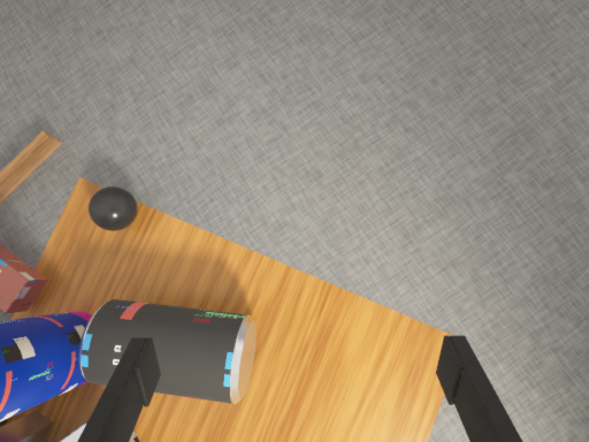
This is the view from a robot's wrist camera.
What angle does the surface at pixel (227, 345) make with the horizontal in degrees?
About 25°.
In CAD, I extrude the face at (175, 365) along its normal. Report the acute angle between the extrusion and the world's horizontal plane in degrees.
About 84°.
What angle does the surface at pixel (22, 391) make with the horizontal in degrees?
About 90°.
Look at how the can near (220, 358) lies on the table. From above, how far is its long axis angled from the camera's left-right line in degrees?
About 6°.
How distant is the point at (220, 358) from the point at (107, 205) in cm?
About 16 cm.
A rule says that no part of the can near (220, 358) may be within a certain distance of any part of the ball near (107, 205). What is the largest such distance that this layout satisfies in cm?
About 6 cm.
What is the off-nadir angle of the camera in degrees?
About 9°.
